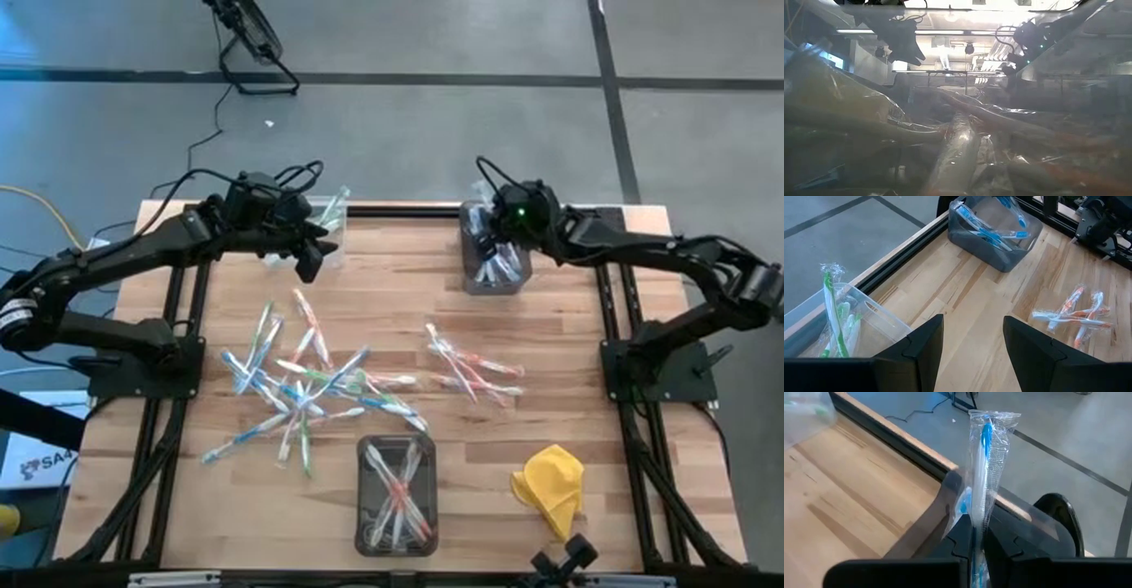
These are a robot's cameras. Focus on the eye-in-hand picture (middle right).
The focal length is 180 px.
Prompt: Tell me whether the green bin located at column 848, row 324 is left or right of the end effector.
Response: left

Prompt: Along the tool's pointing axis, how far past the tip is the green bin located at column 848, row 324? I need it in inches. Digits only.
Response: 4.9

